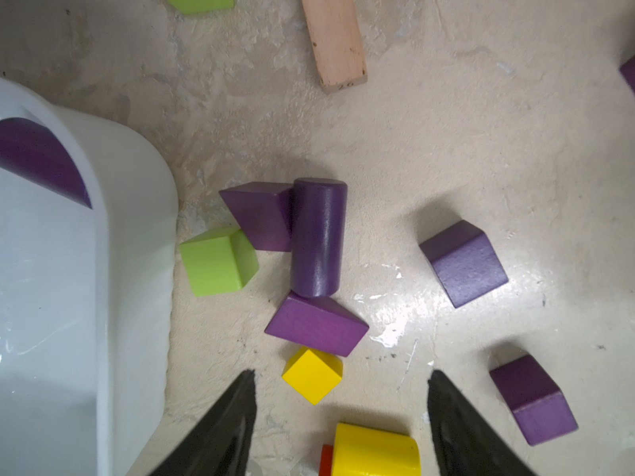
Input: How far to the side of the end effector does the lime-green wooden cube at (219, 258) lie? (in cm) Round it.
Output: It comes to 7 cm left.
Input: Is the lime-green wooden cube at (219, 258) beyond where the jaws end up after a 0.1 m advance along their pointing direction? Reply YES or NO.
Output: NO
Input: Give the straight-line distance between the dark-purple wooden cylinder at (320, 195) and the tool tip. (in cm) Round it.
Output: Estimated at 8 cm.
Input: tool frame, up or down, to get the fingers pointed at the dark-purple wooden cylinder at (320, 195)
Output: Move up.
